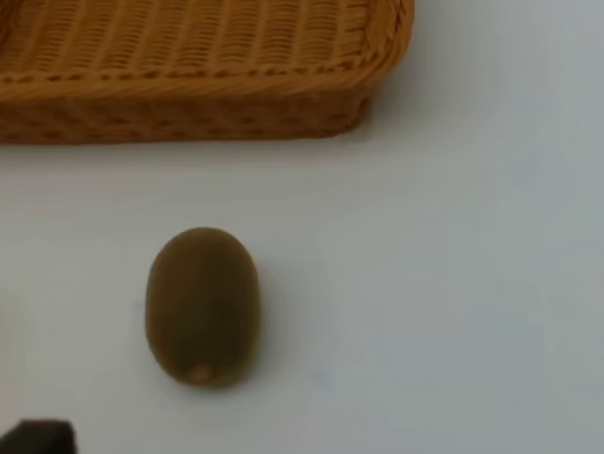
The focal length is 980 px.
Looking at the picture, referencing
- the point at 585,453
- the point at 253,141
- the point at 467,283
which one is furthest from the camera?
the point at 253,141

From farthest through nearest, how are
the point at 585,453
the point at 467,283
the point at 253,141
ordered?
the point at 253,141
the point at 467,283
the point at 585,453

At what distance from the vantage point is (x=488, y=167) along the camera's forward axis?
1.688 feet

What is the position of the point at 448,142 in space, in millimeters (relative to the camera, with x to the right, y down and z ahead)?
(80, -46, 531)

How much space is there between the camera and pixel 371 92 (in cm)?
51.8

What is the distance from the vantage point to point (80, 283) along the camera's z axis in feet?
1.637

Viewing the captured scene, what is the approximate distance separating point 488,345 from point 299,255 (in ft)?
0.351

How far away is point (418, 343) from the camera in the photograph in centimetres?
44.3

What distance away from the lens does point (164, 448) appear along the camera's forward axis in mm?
427

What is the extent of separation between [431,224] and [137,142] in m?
0.179

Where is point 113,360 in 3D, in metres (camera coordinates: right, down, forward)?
(-0.086, 0.061, 0.464)

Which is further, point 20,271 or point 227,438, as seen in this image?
point 20,271

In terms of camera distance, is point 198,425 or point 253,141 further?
point 253,141

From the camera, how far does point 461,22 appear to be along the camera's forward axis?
1.993 feet

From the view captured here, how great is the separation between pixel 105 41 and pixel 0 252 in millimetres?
168

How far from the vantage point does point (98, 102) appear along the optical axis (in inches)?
19.98

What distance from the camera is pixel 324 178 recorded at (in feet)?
1.725

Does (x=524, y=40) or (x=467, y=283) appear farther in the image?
(x=524, y=40)

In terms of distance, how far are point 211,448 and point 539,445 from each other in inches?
5.41

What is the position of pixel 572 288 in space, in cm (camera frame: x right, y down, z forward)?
(12.6, 2.9, 45.2)

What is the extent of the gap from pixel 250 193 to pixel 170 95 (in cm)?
6.8

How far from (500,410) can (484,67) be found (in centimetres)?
23.5

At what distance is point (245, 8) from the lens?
631 mm
